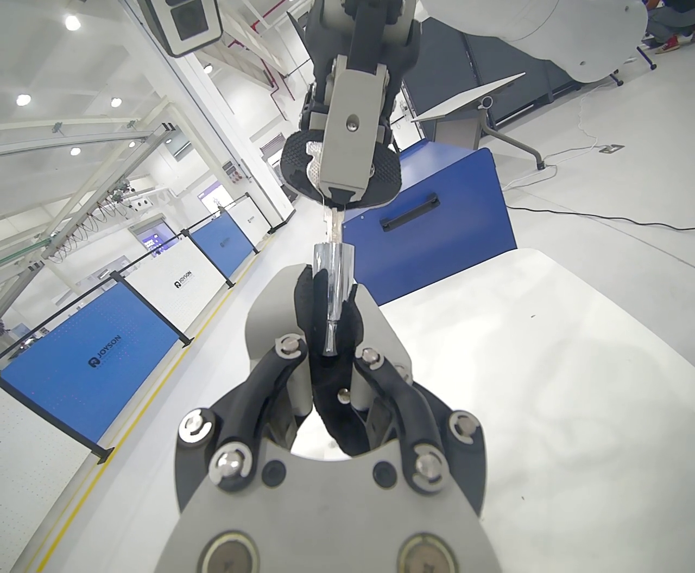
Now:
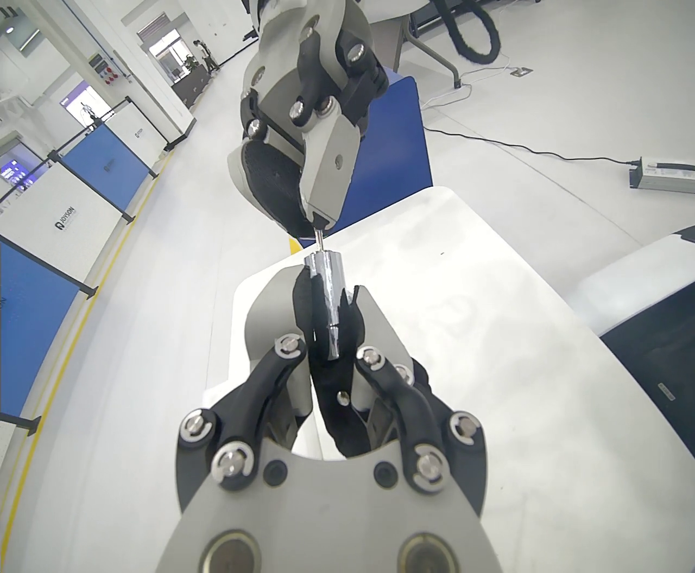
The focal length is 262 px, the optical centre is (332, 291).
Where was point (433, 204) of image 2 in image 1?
[517, 265]
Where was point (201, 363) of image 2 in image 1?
hidden
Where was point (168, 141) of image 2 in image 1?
[272, 226]
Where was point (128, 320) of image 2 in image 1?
[210, 370]
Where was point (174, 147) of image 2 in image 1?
[275, 231]
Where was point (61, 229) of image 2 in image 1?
[178, 287]
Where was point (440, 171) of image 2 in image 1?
[527, 246]
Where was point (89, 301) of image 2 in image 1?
[183, 349]
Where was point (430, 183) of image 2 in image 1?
[514, 247]
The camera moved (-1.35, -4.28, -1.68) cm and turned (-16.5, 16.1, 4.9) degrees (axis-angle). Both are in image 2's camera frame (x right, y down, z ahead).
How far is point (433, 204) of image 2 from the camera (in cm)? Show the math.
In image 1: (517, 265)
Lens distortion: small
Corrected for the turn = (517, 265) rotated by (16.5, -16.1, -4.9) degrees = (426, 181)
Shift in y = 181 - 204 = -23 px
Pixels from centre = 181 - 291 = -110 px
Depth = (focal length * move down - pixels from centre * move ahead) / shift = (262 * (-4.28) - (-110) * (-1.68)) / (-23) = (-1121.36 - 184.8) / (-23) = -1306.16 / (-23) = 56.8 cm
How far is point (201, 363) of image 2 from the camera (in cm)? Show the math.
In image 1: hidden, so can't triangulate
Estimated depth: about 146.5 cm
